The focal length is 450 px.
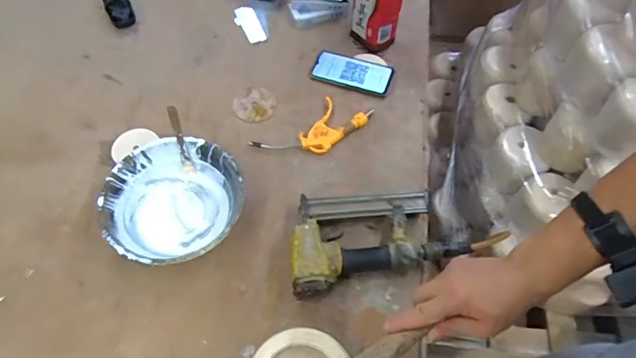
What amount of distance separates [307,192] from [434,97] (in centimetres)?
75.3

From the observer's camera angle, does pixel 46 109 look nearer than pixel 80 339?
No

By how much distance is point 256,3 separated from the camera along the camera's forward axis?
0.958 metres

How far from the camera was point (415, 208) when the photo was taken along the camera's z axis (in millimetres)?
720

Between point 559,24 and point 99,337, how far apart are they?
1.082 m

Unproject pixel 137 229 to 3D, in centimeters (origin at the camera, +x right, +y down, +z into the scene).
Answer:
(-29.2, 8.2, 72.2)

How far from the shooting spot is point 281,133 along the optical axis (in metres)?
0.822

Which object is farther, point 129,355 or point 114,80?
point 114,80

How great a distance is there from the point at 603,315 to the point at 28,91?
1.363 m

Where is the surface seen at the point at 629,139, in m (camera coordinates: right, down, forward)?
(0.557, -0.071, 0.798)

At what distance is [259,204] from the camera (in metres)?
0.756

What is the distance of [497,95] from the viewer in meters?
1.076

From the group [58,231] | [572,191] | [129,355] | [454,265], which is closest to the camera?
[454,265]

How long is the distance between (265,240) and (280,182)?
0.108 metres

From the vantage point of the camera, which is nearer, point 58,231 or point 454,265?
point 454,265

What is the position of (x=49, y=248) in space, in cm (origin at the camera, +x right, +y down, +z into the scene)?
(-41.4, 10.8, 68.8)

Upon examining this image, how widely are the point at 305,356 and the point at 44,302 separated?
16.01 inches

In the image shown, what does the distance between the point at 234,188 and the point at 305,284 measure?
19.1 cm

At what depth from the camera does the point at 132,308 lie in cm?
65.3

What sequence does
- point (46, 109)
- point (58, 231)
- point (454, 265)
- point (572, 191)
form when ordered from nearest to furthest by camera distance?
1. point (454, 265)
2. point (58, 231)
3. point (46, 109)
4. point (572, 191)

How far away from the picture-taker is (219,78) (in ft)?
2.867

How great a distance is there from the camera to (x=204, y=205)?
746 mm

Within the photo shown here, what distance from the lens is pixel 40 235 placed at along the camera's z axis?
0.695 meters
